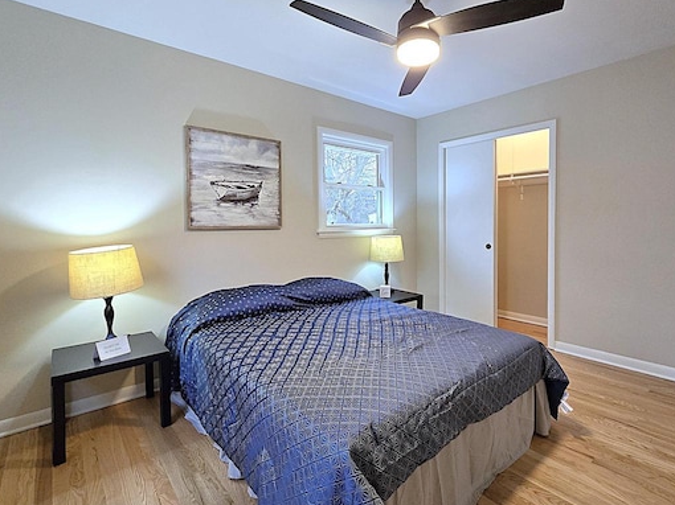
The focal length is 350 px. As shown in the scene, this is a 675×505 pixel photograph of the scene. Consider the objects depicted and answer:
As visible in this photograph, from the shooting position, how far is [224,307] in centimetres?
240

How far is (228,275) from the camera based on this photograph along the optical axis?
2978 millimetres

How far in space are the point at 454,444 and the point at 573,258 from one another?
2.41m

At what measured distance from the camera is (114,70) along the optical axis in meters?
2.44

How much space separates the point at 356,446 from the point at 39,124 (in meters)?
2.57

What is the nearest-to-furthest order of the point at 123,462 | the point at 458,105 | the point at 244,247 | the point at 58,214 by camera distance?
the point at 123,462 → the point at 58,214 → the point at 244,247 → the point at 458,105

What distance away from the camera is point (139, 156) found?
256 centimetres

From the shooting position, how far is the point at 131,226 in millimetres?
2551

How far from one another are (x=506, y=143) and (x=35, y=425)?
5076 mm

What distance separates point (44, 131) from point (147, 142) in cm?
54

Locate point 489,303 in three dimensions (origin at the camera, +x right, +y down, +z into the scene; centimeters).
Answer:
(169, 55, 372)

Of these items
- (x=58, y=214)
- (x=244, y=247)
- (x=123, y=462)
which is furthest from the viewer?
(x=244, y=247)

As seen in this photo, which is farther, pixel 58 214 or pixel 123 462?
pixel 58 214

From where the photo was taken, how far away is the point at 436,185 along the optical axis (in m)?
4.12

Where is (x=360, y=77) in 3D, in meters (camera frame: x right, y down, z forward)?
(0.22, -1.59, 3.06)

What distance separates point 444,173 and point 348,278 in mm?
1702

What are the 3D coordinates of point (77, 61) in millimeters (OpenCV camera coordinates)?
(-1651, -1235, 2317)

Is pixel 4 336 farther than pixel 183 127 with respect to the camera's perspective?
No

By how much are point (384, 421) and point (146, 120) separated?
99.8 inches

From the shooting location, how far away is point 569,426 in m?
2.05

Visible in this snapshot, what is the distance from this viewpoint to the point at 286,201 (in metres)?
3.23

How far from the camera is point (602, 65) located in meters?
2.68
